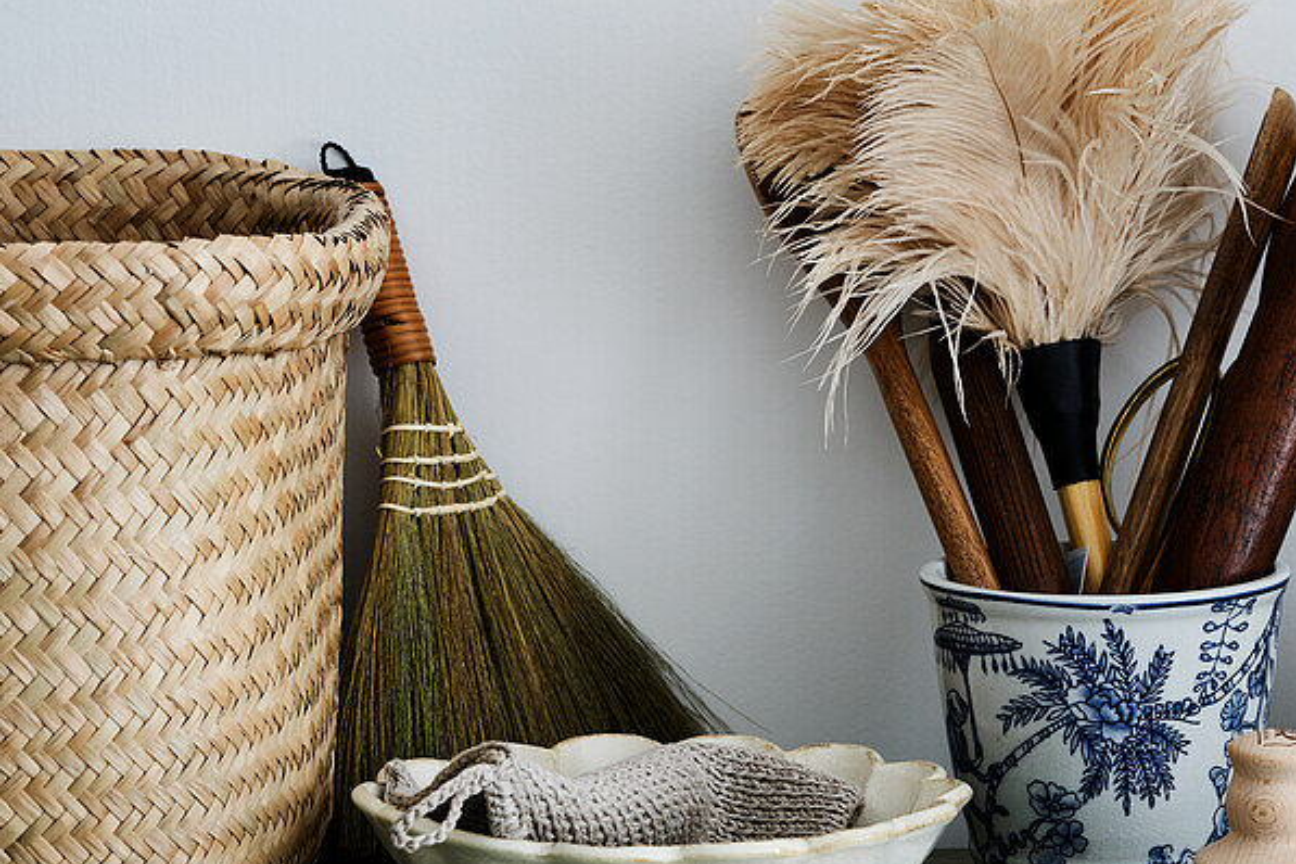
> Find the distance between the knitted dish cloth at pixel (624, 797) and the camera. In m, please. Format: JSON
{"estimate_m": 1.13}
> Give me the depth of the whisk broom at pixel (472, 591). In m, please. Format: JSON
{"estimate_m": 1.26}
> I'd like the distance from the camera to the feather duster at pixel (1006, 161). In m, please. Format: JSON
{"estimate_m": 1.22}
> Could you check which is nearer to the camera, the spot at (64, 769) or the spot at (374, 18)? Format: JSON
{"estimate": "spot at (64, 769)"}
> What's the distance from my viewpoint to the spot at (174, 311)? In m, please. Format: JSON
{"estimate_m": 1.09}
